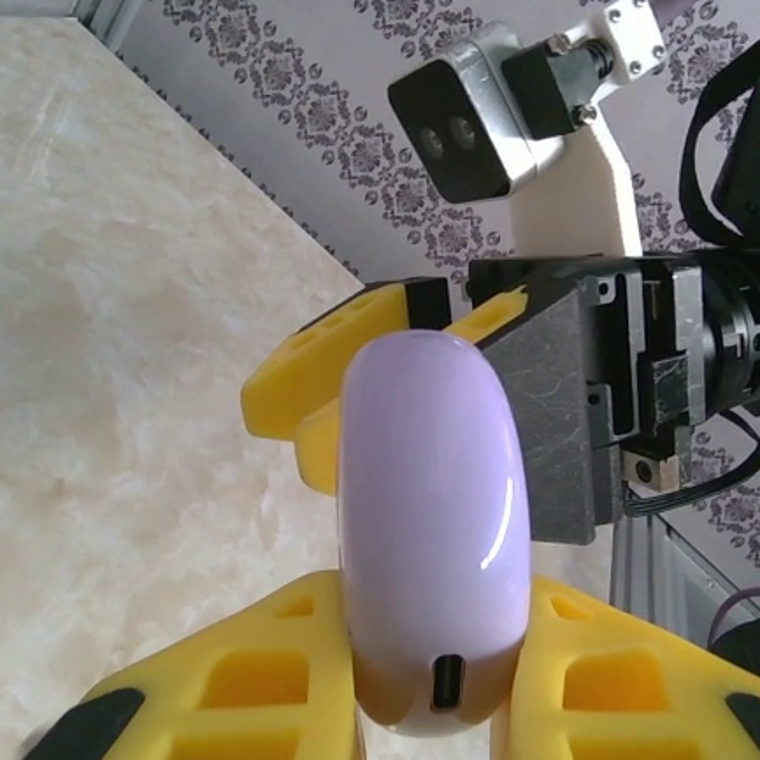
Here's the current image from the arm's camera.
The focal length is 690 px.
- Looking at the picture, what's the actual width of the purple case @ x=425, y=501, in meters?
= 0.020
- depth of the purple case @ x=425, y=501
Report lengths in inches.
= 2.7
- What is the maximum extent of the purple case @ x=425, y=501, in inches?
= 1.7
